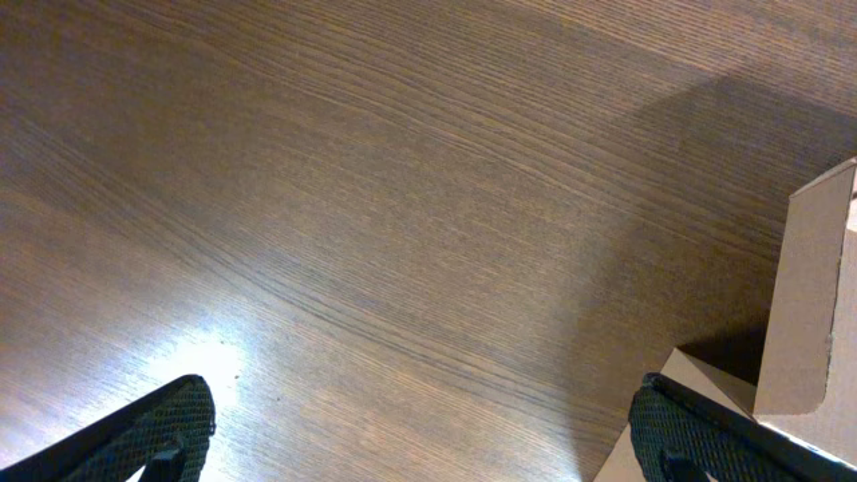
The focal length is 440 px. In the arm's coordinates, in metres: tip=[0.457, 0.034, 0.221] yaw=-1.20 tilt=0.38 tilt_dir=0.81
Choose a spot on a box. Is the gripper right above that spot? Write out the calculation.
Box: pixel (808, 387)
Where the gripper would land: (482, 254)
Error right in the image ≈ 0.147 m
Error up in the image ≈ -0.038 m
Image right, in the arm's axes = (cos(yaw), sin(yaw)) = (cos(-1.20), sin(-1.20)) = (0.362, -0.932)
Image up, in the arm's axes = (-sin(yaw), cos(yaw)) = (0.932, 0.362)
Move = error right × image right + error up × image up = 0.147 × (0.362, -0.932) + (-0.038) × (0.932, 0.362) = (0.018, -0.151) m
Target = tip + move = (0.457, 0.034) + (0.018, -0.151) = (0.475, -0.117) m
Distance to move = √(0.018² + (-0.151)²) = 0.152 m
Lined up (within 0.02 m)? 0.152 ≥ 0.02, so no
